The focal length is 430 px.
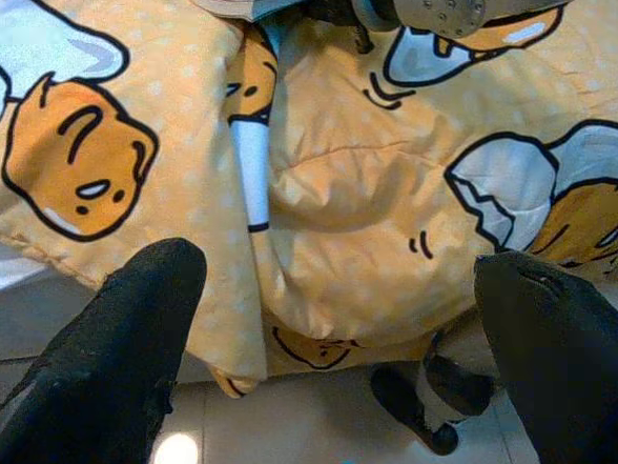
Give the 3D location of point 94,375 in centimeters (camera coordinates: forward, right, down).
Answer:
(5.7, -2.9, 1.9)

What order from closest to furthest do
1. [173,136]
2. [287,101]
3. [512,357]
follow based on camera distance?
[512,357], [173,136], [287,101]

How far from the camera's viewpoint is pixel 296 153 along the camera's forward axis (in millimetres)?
339

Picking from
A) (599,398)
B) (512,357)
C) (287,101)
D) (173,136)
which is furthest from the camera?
(287,101)

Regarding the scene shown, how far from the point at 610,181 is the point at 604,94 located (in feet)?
0.260

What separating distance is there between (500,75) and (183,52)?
10.62 inches

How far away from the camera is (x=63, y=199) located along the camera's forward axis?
0.319 meters

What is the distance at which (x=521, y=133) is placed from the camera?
1.218 ft

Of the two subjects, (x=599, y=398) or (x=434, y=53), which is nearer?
(x=599, y=398)

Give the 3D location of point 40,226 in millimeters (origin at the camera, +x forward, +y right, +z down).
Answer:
(325, -206, -4)

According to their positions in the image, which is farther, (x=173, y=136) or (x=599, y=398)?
(x=173, y=136)

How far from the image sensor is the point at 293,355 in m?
0.589

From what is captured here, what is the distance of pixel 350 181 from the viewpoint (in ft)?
1.124

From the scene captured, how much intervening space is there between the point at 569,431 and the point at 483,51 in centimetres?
39.7

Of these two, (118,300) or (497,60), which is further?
(497,60)

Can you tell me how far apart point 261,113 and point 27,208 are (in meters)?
0.192

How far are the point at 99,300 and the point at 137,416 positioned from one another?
2.0cm

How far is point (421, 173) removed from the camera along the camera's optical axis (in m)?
0.361

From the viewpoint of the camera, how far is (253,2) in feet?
1.115

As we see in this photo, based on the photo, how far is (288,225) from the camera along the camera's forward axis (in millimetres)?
354

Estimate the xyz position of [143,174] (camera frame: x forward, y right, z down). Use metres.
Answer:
(0.301, -0.117, -0.041)

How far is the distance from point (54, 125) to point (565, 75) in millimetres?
425

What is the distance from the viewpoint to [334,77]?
0.368 meters
